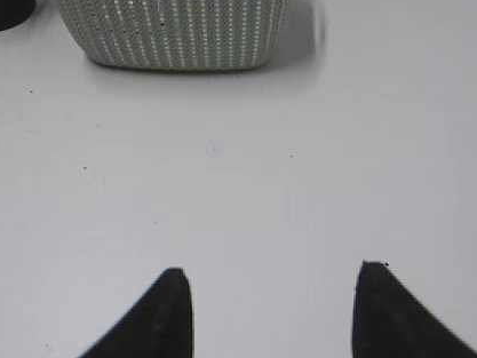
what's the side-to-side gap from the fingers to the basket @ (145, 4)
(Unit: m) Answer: Left: 0.093 m
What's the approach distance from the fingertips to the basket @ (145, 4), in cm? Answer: About 35.5 cm
